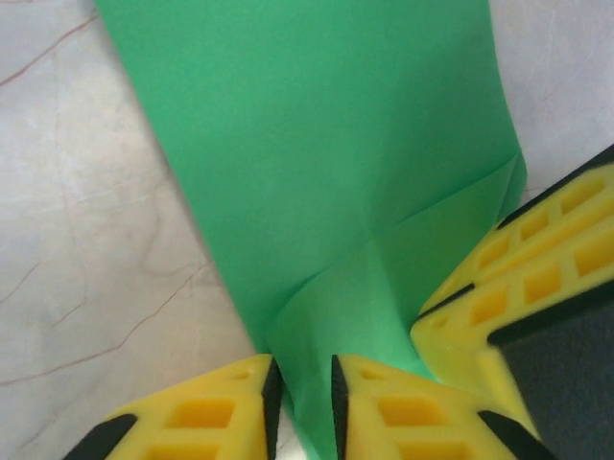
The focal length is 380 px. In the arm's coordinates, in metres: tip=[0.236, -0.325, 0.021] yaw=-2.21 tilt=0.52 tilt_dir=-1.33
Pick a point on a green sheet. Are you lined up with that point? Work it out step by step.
Green sheet: at (336, 133)
Spot straight below the gripper: (301, 370)
Gap right in the image ≈ 0.009 m
Gap up in the image ≈ 0.060 m
Image right, in the arm's axes = (cos(yaw), sin(yaw)) = (cos(-2.21), sin(-2.21)) = (-0.597, -0.803)
Image up, in the arm's axes = (-sin(yaw), cos(yaw)) = (0.803, -0.597)
Move = gap right × image right + gap up × image up = 0.009 × (-0.597, -0.803) + 0.060 × (0.803, -0.597) = (0.043, -0.043) m
Goal = tip + move = (0.236, -0.325) + (0.043, -0.043) = (0.279, -0.368) m
Length of the move = √(0.043² + (-0.043)²) = 0.061 m
Lined up (within 0.02 m)? 0.061 ≥ 0.02, so no
